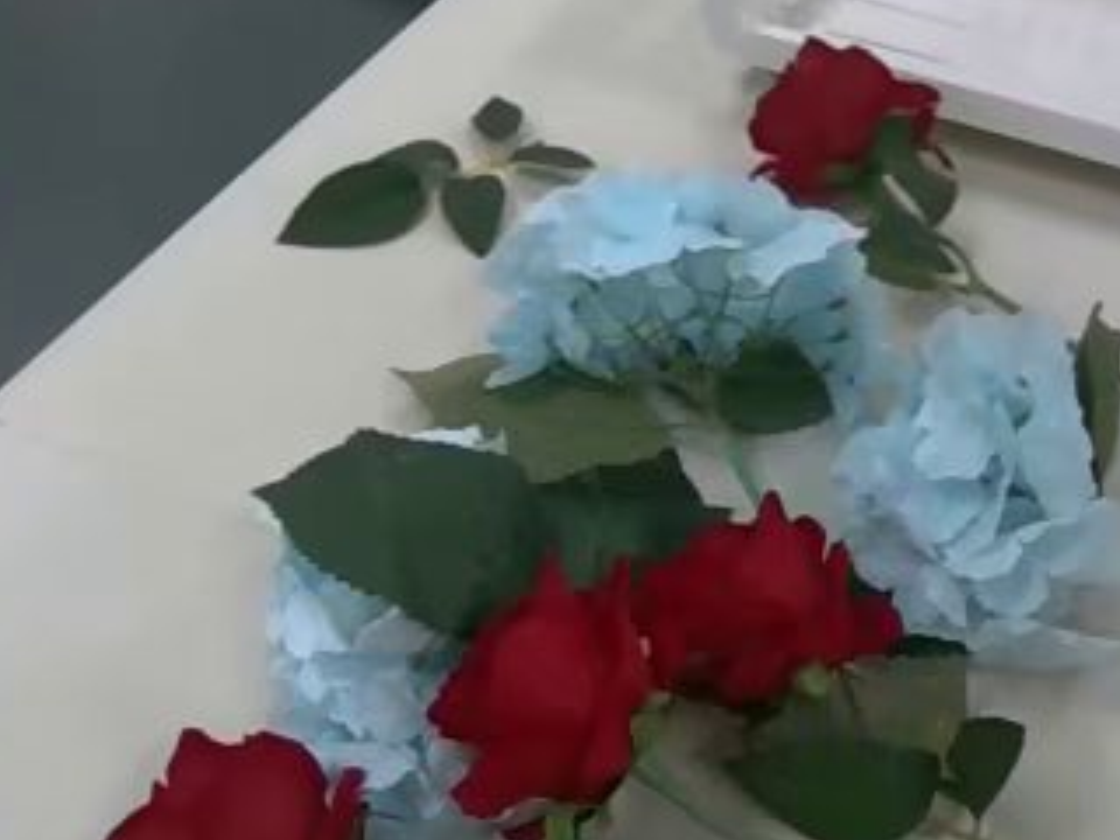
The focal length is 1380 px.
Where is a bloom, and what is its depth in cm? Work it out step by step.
Position in the image: (733, 614)
Opposite edges: (724, 526), (791, 684)
Apparent size = sqrt((791 - 724)^2 + (684 - 526)^2) = 172 px
Actual size: about 5.9 cm
Depth = focal length * actual size / apparent size = 1380 * 5.9 / 172 = 47.3 cm
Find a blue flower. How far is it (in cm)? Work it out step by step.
Position in the image: (981, 498)
Opposite edges: (918, 350), (1049, 663)
Apparent size = sqrt((1049 - 918)^2 + (663 - 350)^2) = 339 px
Actual size: about 12.7 cm
Depth = focal length * actual size / apparent size = 1380 * 12.7 / 339 = 51.7 cm
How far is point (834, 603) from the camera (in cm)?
46.2
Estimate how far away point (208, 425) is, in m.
0.577
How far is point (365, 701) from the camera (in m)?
0.443
